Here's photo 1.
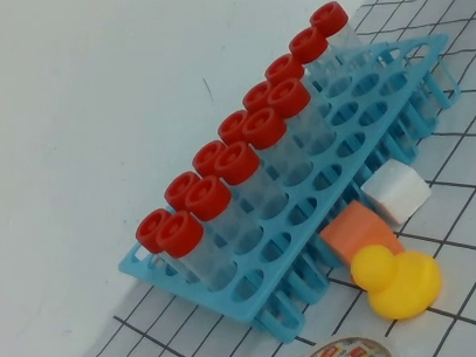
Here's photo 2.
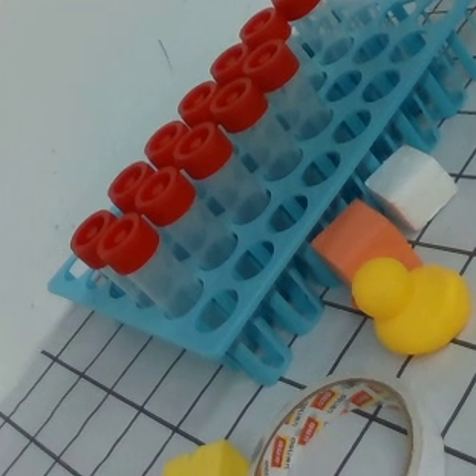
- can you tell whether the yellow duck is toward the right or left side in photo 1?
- Right.
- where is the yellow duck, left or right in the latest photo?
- Right.
